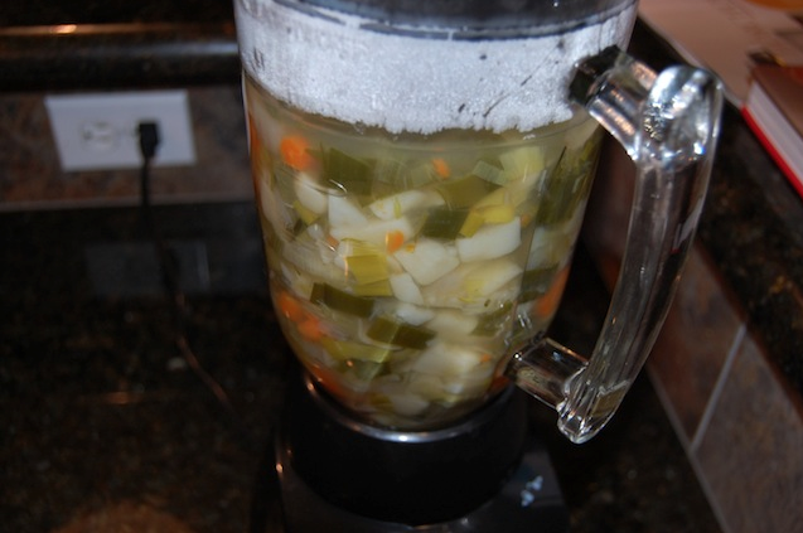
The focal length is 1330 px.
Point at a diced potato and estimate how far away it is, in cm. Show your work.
Position in the image: (373, 231)
Edge pixels: (332, 233), (412, 228)
Size in pixels = √((412 - 332)² + (233 - 228)²) = 80 px
Actual size ≈ 3.5 cm
Distance = focal length × actual size / size in pixels = 1330 × 3.5 / 80 = 58.2 cm
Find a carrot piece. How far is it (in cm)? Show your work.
Position in the image: (551, 295)
Edge pixels: (540, 315), (567, 267)
Size in pixels = √((567 - 540)² + (315 - 267)²) = 55 px
Actual size ≈ 2.7 cm
Distance = focal length × actual size / size in pixels = 1330 × 2.7 / 55 = 65.3 cm
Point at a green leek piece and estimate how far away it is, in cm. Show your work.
Position in the image: (566, 185)
Edge pixels: (543, 223), (593, 143)
Size in pixels = √((593 - 543)² + (223 - 143)²) = 94 px
Actual size ≈ 4.2 cm
Distance = focal length × actual size / size in pixels = 1330 × 4.2 / 94 = 59.4 cm
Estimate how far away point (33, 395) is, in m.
0.829
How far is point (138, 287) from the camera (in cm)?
92.2
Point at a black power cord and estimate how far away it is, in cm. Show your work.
Position in the image: (173, 277)
Edge pixels: (138, 126), (248, 444)
Size in pixels = √((248 - 138)² + (444 - 126)²) = 336 px
Actual size ≈ 23.4 cm
Distance = focal length × actual size / size in pixels = 1330 × 23.4 / 336 = 92.6 cm
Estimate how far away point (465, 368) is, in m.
0.633
